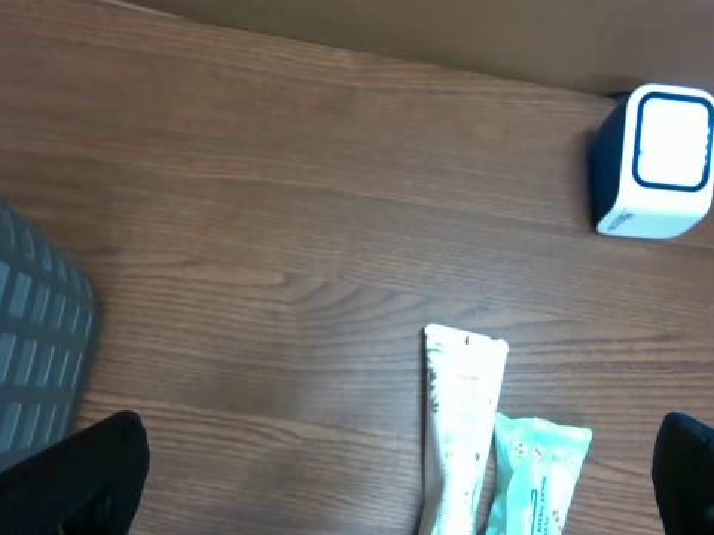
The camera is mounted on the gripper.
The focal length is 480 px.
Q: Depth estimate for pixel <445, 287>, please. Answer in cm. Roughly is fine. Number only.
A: 44
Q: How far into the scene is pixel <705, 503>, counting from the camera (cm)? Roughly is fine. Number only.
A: 7
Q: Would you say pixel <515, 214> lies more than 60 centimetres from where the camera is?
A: no
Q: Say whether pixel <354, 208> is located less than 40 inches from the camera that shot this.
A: yes
